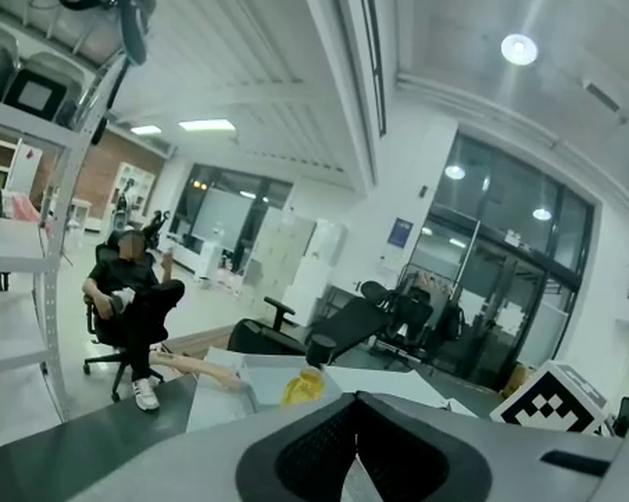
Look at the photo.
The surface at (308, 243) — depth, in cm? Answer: 333cm
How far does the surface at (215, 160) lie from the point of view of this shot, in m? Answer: 5.14m
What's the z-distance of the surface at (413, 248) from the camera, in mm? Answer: 3140mm
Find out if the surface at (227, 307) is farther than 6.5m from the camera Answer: nope
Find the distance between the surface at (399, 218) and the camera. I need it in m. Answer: 3.29m
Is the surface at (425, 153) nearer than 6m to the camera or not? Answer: yep
